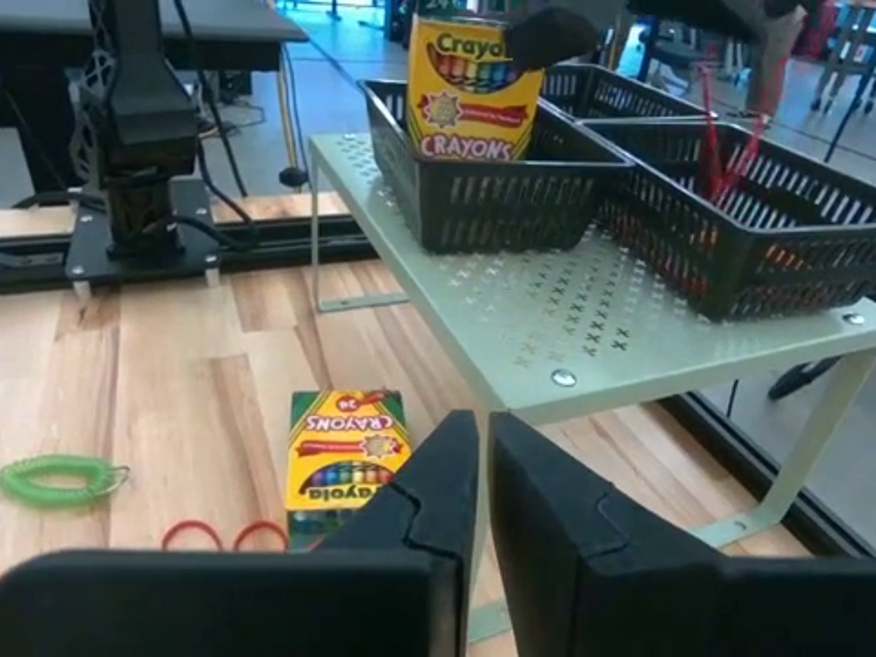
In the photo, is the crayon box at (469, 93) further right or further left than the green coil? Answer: right
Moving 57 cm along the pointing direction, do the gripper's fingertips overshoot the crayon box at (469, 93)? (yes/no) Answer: yes
